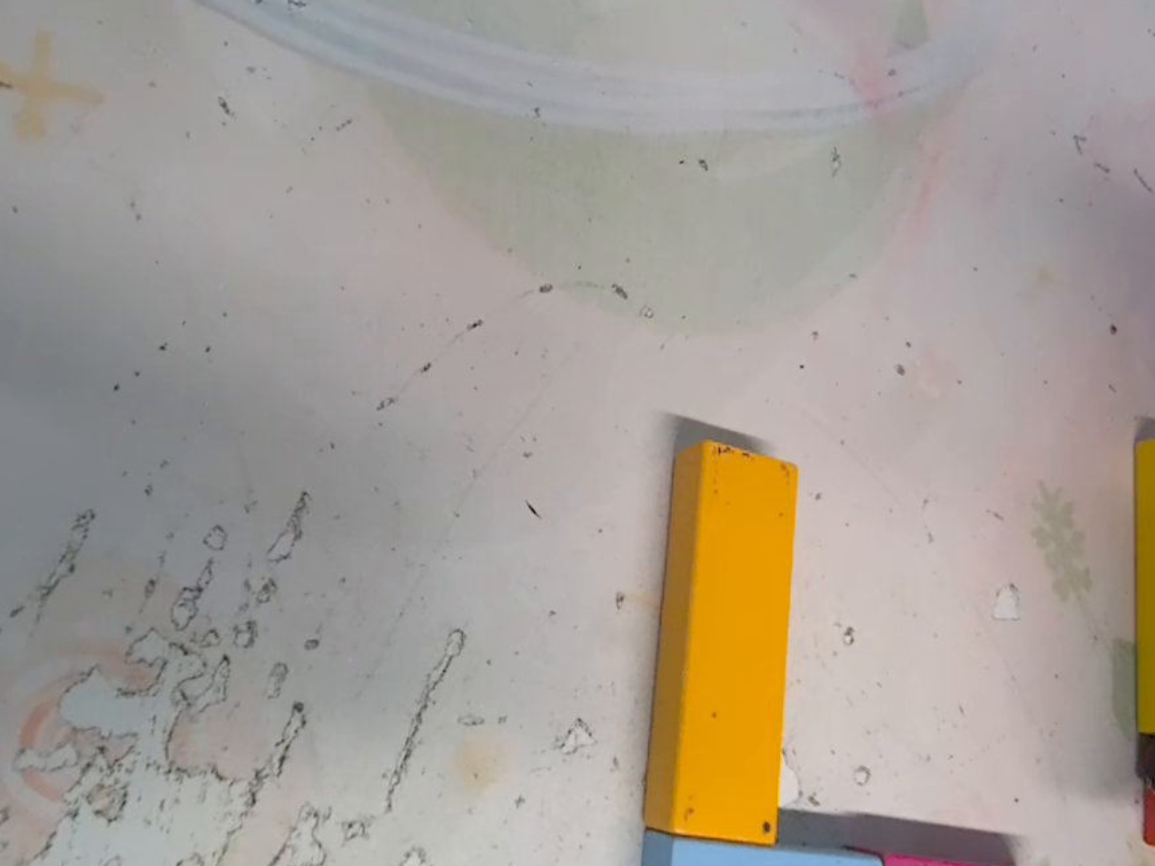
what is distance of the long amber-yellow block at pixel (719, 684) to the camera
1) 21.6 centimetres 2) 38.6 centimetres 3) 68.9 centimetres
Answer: 1
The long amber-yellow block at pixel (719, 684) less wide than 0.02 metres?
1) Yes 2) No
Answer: 2
